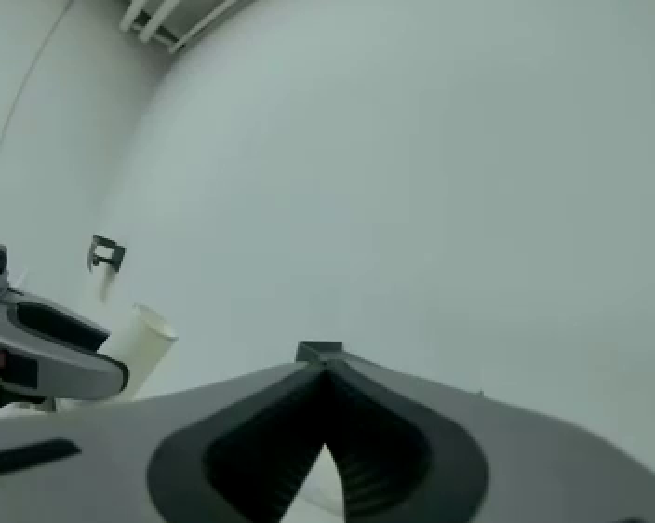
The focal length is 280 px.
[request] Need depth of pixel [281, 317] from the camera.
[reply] 42.3 centimetres
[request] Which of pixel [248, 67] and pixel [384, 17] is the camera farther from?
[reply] pixel [248, 67]
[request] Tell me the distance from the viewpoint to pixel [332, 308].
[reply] 38.1 centimetres
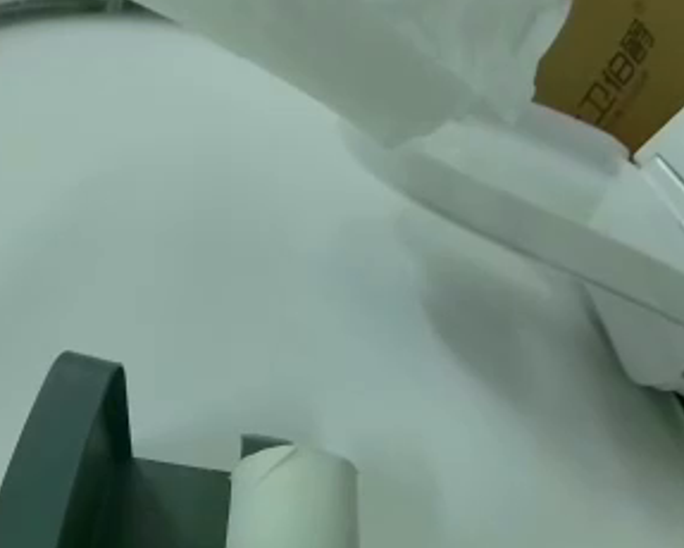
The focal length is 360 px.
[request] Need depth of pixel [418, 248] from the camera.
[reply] 40.2 centimetres
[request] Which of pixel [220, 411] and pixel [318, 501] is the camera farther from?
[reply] pixel [220, 411]
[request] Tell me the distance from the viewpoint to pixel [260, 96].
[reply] 58.3 centimetres
